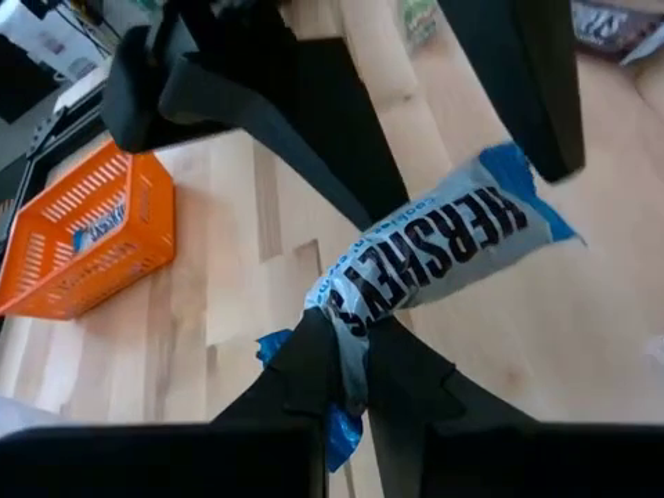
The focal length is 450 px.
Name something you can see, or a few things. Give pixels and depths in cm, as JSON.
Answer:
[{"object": "blue-and-white candy bar", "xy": [441, 249], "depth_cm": 9.6}]

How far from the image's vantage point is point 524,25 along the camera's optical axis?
0.255ft

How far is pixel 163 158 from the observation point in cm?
41.0

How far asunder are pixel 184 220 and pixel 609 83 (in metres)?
0.287

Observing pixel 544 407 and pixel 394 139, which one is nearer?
pixel 544 407

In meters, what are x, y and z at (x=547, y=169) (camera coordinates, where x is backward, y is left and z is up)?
(-0.085, -0.039, 0.015)

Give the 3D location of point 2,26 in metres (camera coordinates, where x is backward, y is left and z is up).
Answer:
(-2.965, 2.292, 1.543)

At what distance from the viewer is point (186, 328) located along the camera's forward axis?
0.962ft

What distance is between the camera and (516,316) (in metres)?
0.196

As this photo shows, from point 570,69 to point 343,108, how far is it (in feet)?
0.200

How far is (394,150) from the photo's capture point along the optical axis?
0.899 ft

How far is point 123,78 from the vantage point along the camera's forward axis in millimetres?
135

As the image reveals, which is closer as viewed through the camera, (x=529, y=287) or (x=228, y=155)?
(x=529, y=287)

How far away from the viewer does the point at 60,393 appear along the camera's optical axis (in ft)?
1.081

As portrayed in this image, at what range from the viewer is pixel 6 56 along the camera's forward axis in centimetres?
326.7

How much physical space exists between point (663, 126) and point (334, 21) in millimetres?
259

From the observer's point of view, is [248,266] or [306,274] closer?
[306,274]

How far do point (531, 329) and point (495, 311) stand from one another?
0.054 feet
